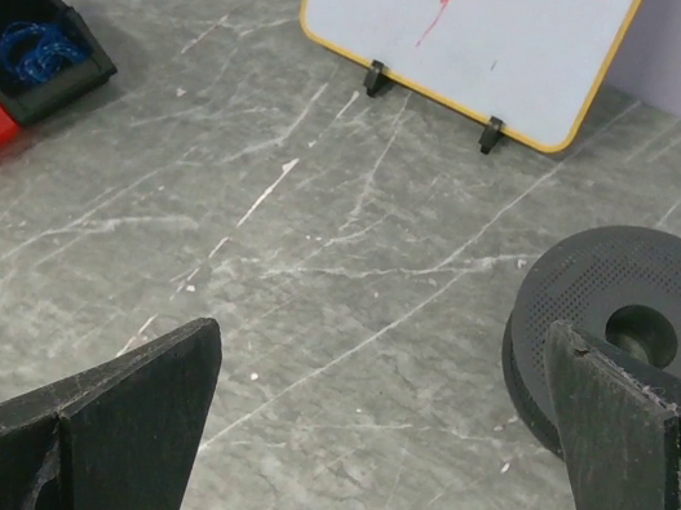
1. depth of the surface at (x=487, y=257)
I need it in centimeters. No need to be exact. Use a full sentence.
The surface at (x=487, y=257) is at a depth of 53 cm.
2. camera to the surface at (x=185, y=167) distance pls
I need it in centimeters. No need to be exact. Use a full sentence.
Relative to the camera, the surface at (x=185, y=167) sits at a depth of 63 cm.
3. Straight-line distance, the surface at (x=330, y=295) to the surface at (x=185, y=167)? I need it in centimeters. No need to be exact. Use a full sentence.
As the crow flies, the surface at (x=330, y=295) to the surface at (x=185, y=167) is 23 cm.
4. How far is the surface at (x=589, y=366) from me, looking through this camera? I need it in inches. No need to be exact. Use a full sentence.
The z-distance from the camera to the surface at (x=589, y=366) is 4 in.
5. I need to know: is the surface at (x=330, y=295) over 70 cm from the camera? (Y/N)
N
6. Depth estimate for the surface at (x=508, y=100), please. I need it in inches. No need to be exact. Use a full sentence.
From the lens, the surface at (x=508, y=100) is about 22 in away.
